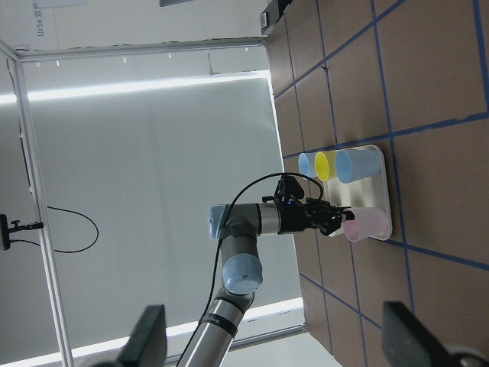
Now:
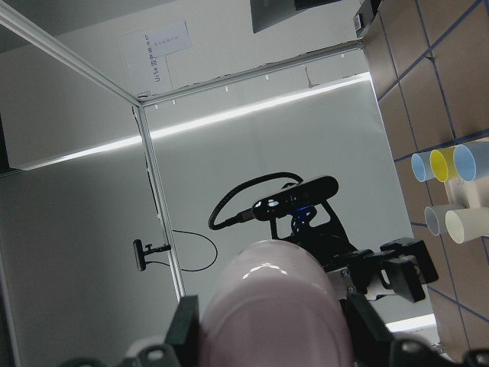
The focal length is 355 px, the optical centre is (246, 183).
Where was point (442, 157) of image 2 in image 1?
[325, 159]
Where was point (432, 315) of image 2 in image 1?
[300, 298]
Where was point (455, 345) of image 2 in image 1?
[317, 325]
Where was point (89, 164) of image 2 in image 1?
out of view
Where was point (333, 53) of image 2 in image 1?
[237, 45]
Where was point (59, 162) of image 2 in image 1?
out of view
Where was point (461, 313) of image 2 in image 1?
[325, 297]
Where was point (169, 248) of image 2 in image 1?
[41, 226]
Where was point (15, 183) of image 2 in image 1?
out of view
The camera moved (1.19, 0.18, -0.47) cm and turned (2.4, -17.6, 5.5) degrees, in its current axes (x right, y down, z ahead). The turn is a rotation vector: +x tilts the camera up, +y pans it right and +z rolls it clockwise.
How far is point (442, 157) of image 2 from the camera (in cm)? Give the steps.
Same point in image 1: (325, 159)
Lens distortion: small
Corrected for the turn = (325, 159) rotated by (-2.4, 17.6, -5.5) degrees = (449, 158)
Parallax in x = 449 - 442 = 7 px, too small to triangulate
Depth: about 78.8 cm
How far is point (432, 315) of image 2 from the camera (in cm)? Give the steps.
Same point in image 1: (300, 298)
Lens distortion: small
Corrected for the turn = (300, 298) rotated by (-2.4, 17.6, -5.5) degrees = (436, 316)
Parallax in x = 436 - 432 = 4 px, too small to triangulate
Depth: about 133.0 cm
